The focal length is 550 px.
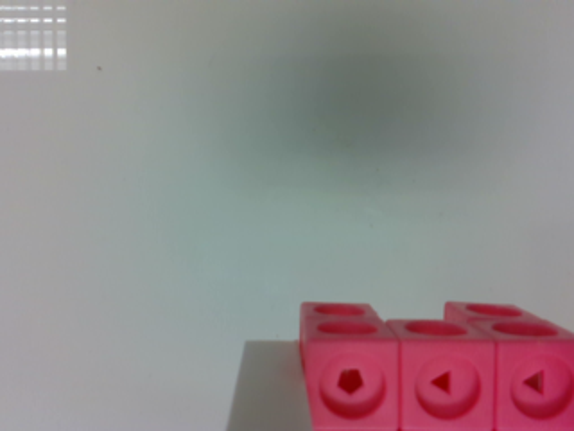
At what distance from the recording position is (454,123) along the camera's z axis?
0.761ft

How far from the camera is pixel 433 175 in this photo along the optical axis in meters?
0.233

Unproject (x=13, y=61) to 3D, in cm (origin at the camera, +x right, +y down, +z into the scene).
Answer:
(-11.4, -6.3, 22.9)

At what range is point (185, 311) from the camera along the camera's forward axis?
0.775 ft

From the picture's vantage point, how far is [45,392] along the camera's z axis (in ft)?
0.780

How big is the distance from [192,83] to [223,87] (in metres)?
0.013

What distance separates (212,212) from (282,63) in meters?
0.069

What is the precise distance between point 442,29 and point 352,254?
100 millimetres

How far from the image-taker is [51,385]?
0.779ft

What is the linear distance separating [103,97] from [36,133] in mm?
31

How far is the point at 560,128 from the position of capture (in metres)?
0.233

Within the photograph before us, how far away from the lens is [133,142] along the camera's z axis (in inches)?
9.12

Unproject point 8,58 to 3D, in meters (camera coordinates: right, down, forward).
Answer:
(-0.116, -0.064, 0.229)

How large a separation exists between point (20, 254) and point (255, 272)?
9.9 centimetres

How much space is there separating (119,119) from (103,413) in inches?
4.95

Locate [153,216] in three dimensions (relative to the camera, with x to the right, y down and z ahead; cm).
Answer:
(-5.7, 0.1, 23.4)

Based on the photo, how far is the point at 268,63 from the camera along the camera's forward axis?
0.230 metres

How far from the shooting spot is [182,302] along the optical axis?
23.6 cm
